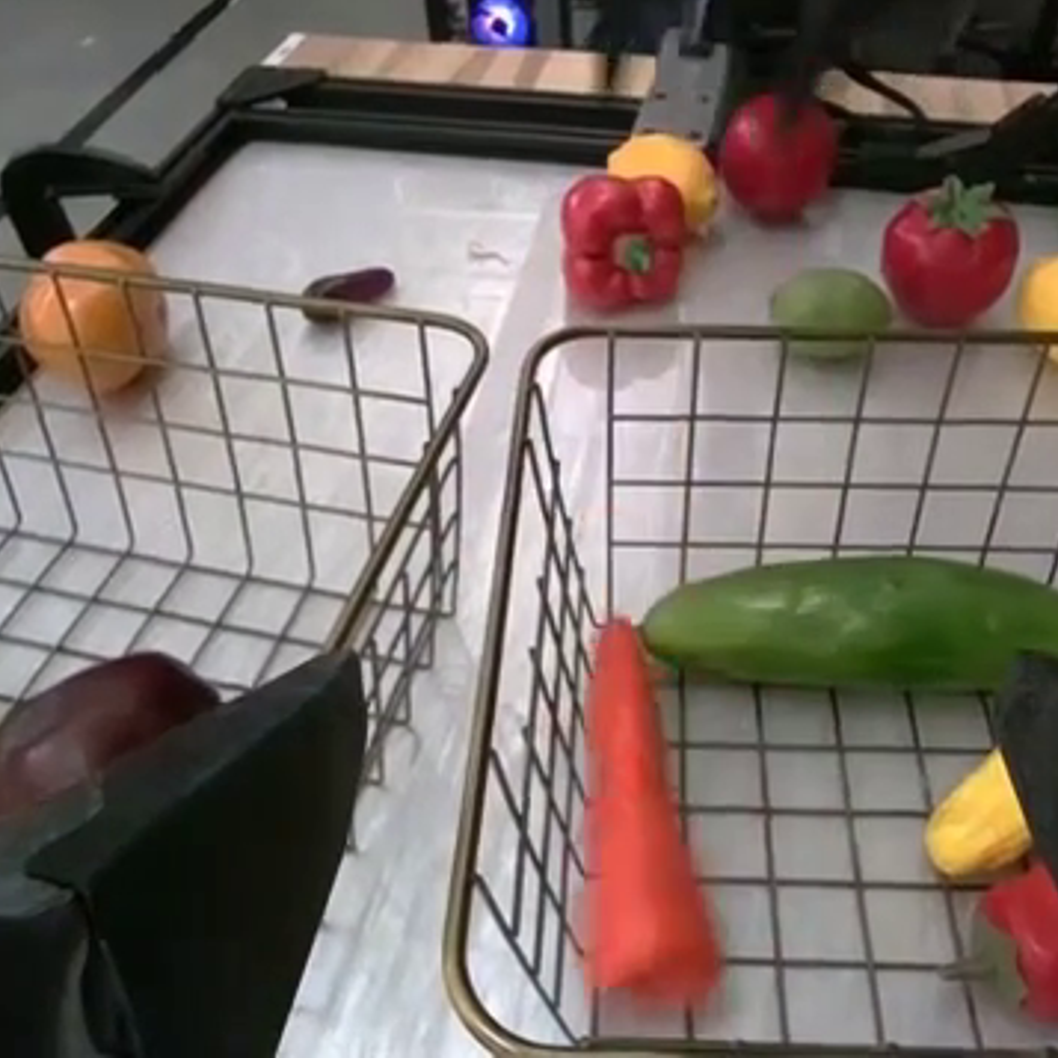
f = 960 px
Q1. If someone wrongly assumed the cucumber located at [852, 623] and the red pepper located at [626, 217] were equally far from the camera, would they overestimate or underestimate how big the red pepper located at [626, 217] is compared with the cucumber?
A1. underestimate

Q2. If a caption for this image read 'the cucumber is on the right, the red pepper located at [626, 217] is on the left', would the caption contain an error?
A2. no

Q3. If someone said the red pepper located at [626, 217] is to the right of the cucumber in this photo, would they be right?
A3. no

Q4. If you convert top-origin pixel y to y-up coordinates using y' = height - y, which has the larger y', the cucumber or the red pepper located at [626, 217]?
A4. the red pepper

